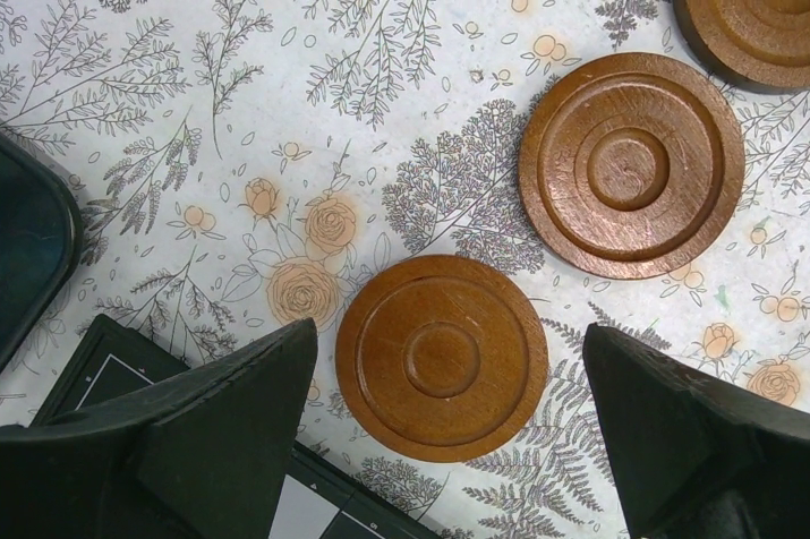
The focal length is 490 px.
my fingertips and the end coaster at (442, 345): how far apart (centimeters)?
10.6
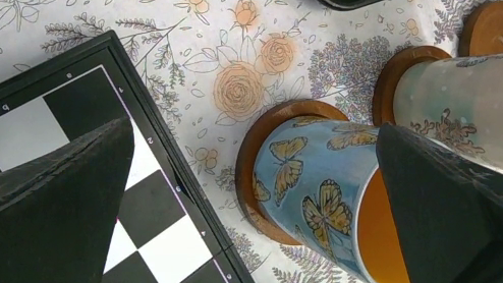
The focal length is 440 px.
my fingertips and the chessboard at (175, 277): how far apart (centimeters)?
16.9
